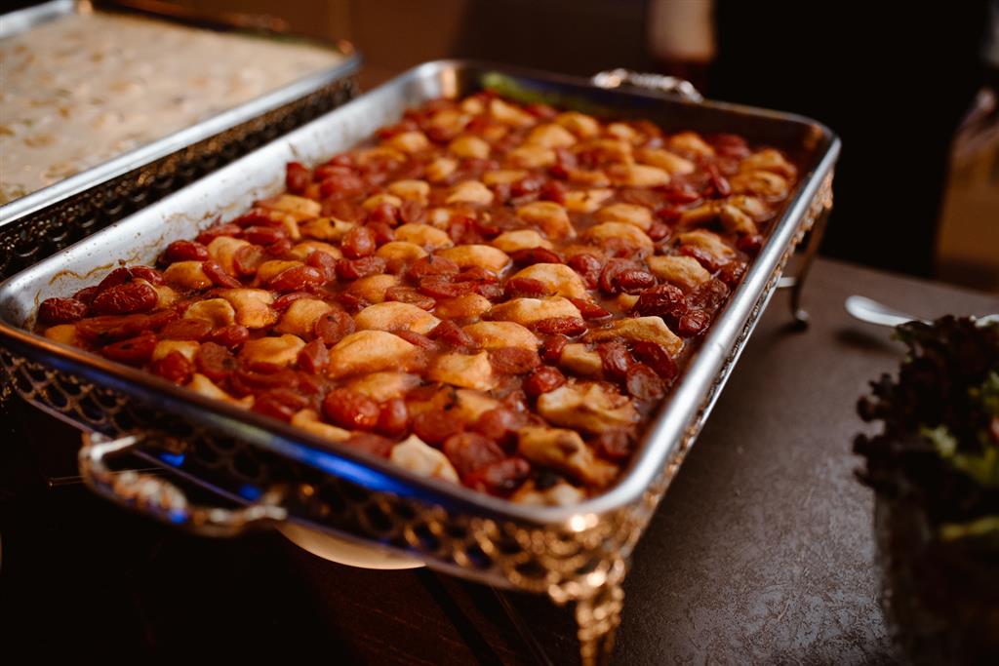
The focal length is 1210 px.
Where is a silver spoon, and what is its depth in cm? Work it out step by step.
Pixel: (876, 311)
Edge pixels: (843, 303), (924, 320)
Apparent size = sqrt((924 - 843)^2 + (320 - 303)^2) = 83 px
Actual size: about 6.6 cm
Distance from the camera = focal length * actual size / apparent size = 1210 * 6.6 / 83 = 96.2 cm
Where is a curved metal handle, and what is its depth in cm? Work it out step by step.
Pixel: (167, 494)
Edge pixels: (79, 460), (281, 521)
Apparent size = sqrt((281 - 79)^2 + (521 - 460)^2) = 211 px
Actual size: about 10.6 cm
Distance from the camera = focal length * actual size / apparent size = 1210 * 10.6 / 211 = 60.8 cm
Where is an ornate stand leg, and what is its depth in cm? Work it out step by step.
Pixel: (812, 252)
Edge pixels: (797, 326), (831, 174)
Apparent size = sqrt((831 - 797)^2 + (326 - 174)^2) = 156 px
Actual size: about 11.9 cm
Distance from the camera = focal length * actual size / apparent size = 1210 * 11.9 / 156 = 92.3 cm
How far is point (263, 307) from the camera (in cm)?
77.5
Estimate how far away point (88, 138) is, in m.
0.961
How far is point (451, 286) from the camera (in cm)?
80.2
